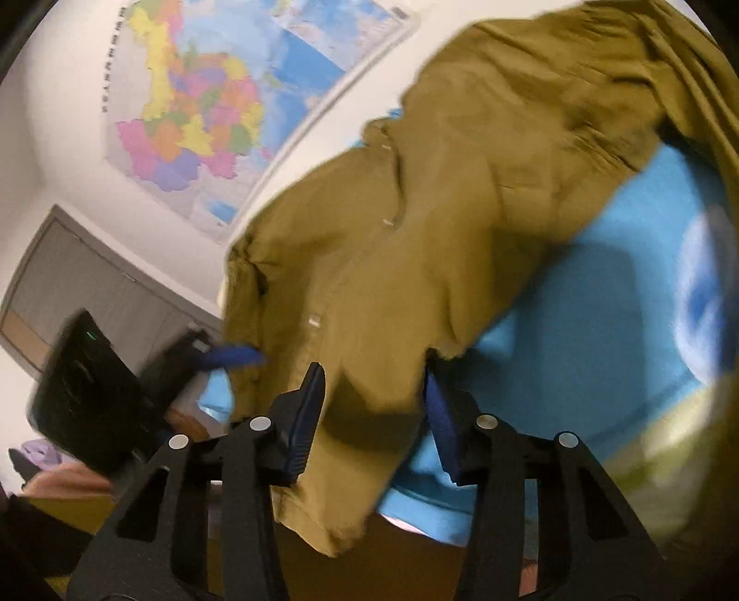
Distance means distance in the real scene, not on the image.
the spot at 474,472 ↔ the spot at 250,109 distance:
26.3 inches.
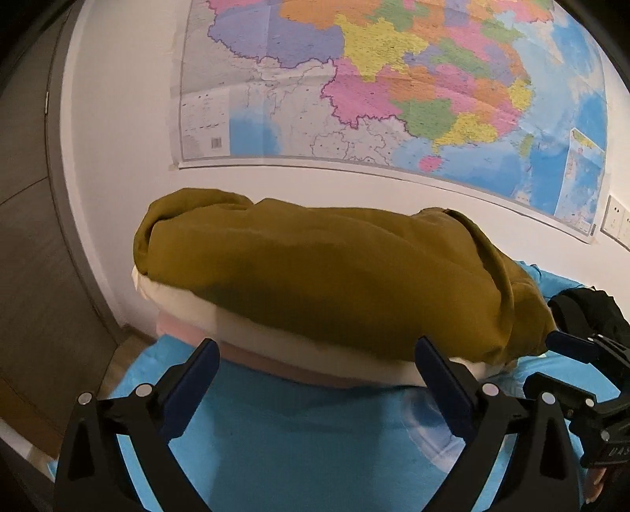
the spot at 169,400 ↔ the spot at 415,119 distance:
16.0 inches.
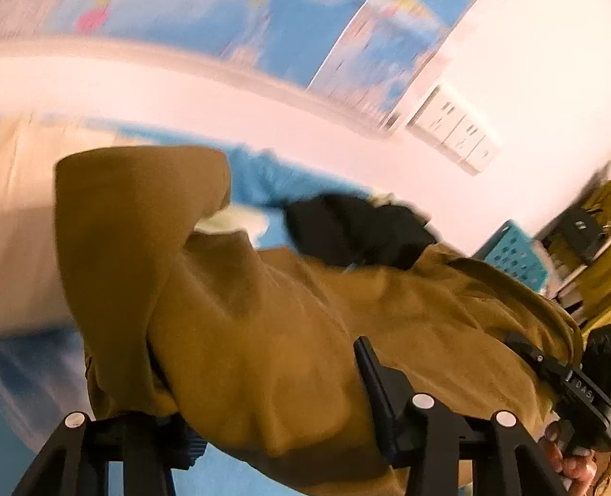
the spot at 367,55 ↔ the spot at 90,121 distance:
14.1 inches.
